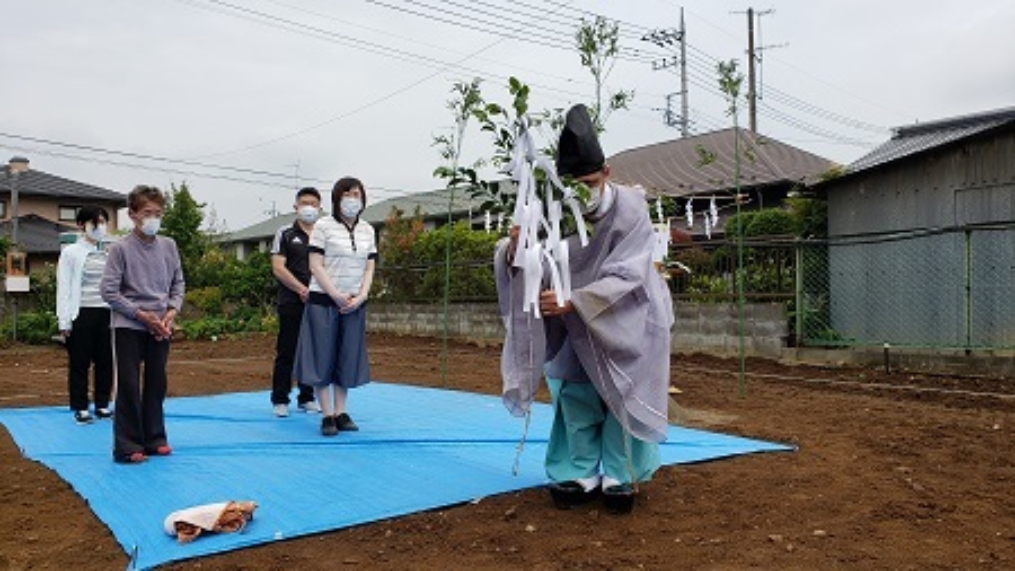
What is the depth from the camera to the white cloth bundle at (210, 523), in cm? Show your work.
Opposite edges: (163, 529), (257, 508)
Actual span parallel to the image plane: about 32.8 cm
Apparent span = sqrt((257 - 163)^2 + (529 - 508)^2) = 96 px
Focal length: about 800 px
Distance = focal length * actual span / apparent span = 800 * 32.8 / 96 = 273.3 cm
